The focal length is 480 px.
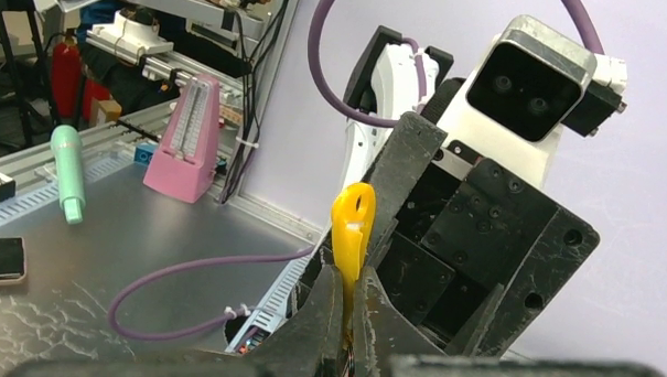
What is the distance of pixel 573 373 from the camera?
32 millimetres

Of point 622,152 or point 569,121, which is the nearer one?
point 569,121

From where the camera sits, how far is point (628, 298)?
771 mm

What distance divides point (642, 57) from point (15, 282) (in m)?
0.851

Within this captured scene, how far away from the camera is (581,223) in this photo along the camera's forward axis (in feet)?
0.633

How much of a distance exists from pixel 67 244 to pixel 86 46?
902 millimetres

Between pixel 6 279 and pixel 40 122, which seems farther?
pixel 40 122

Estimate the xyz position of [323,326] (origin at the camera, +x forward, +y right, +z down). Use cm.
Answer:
(9.3, -0.2, 2.7)

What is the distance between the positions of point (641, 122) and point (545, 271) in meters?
0.624

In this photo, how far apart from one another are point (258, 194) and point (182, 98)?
0.719 ft

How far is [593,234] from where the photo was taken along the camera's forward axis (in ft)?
0.627

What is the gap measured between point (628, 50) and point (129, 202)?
0.770 meters

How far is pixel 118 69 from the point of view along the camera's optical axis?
132.7 cm

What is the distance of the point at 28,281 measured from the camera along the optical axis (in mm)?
560

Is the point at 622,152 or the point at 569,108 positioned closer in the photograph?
the point at 569,108

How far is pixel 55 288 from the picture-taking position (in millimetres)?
566

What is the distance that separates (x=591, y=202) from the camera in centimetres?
73.7

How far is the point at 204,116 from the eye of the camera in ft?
2.576

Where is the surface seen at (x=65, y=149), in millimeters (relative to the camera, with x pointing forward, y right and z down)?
(765, -419, -60)

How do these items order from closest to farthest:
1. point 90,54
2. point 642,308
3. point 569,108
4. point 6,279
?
point 569,108, point 6,279, point 642,308, point 90,54

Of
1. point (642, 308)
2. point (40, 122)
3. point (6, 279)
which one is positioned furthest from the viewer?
point (40, 122)

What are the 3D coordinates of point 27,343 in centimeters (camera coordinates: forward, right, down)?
(49.2, -31.6, 16.1)

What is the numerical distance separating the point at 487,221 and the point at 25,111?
2595mm
